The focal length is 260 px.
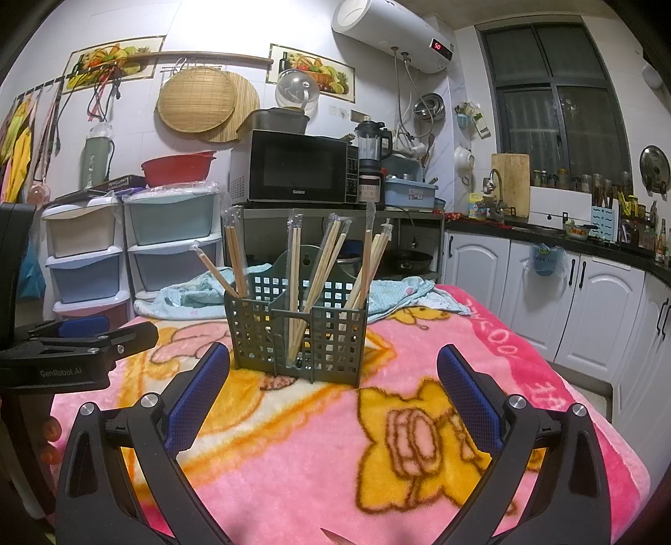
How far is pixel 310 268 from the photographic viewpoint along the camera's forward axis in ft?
1.146

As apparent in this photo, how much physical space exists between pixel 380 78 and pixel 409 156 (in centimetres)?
65.4

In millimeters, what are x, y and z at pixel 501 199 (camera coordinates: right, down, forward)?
(1144, -516, 1427)

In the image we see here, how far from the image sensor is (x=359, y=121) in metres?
1.389

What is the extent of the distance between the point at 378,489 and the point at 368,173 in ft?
3.713

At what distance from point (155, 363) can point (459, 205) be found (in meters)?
1.924

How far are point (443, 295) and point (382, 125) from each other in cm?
86.2

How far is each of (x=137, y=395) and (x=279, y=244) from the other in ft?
3.579

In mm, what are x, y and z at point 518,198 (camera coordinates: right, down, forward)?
(1299, -538, 1409)

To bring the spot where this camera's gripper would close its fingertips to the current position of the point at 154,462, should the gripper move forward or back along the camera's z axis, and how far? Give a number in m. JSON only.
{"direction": "back", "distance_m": 0.089}

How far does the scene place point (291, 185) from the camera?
0.870 m

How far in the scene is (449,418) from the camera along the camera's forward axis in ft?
0.764

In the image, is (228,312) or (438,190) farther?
(438,190)

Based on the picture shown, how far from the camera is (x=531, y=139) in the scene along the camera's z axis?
134.4cm

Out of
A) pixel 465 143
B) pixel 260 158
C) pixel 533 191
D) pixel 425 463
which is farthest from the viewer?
pixel 465 143

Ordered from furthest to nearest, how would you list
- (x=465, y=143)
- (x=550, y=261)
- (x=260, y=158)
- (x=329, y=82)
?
1. (x=465, y=143)
2. (x=329, y=82)
3. (x=550, y=261)
4. (x=260, y=158)

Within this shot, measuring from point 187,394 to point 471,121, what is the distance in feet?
7.326

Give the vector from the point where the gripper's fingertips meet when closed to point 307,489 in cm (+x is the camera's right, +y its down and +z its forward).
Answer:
(-2.2, 14.0, 2.7)

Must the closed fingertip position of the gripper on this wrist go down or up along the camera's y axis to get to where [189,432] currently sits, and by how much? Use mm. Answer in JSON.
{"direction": "down", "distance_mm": 18}

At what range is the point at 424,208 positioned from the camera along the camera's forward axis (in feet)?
4.541

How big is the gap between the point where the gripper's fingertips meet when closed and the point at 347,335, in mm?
160

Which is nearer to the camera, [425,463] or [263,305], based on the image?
[425,463]

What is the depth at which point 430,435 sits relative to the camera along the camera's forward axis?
8.34 inches

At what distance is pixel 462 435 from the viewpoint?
0.204 metres

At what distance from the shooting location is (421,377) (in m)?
0.300

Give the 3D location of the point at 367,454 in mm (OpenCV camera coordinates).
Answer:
(32, 167, 196)

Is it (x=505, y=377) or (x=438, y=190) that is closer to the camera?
(x=505, y=377)
